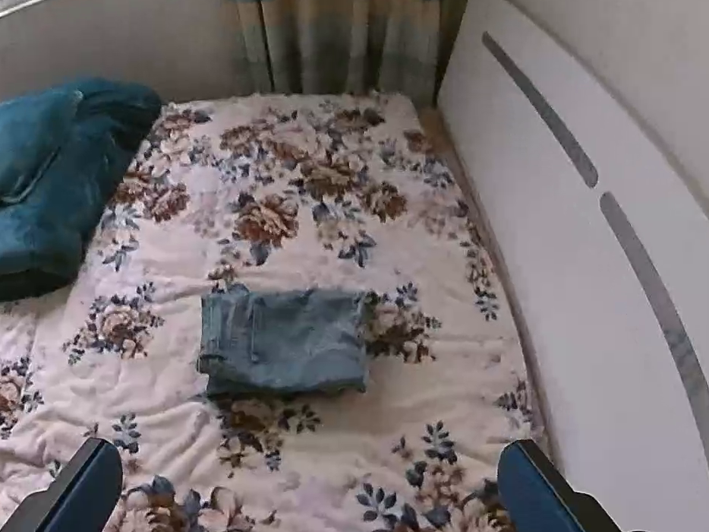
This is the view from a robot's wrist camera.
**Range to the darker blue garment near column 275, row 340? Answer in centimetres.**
89.2 centimetres

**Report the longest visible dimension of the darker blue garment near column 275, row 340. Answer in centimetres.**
29.3 centimetres

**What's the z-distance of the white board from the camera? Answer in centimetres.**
51.9 centimetres

